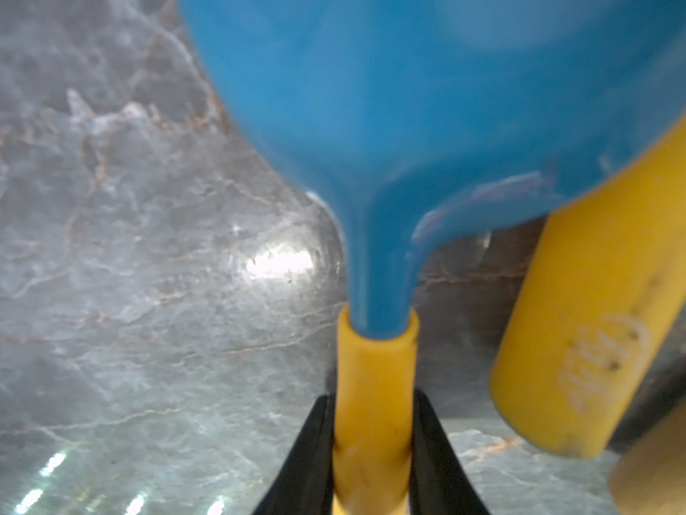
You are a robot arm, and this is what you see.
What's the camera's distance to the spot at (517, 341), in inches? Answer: Around 2.5 inches.
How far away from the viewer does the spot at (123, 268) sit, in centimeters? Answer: 8.9 centimeters or so.
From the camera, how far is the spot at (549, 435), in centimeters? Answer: 5.9 centimeters from the camera.
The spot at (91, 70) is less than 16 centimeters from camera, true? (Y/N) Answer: Y
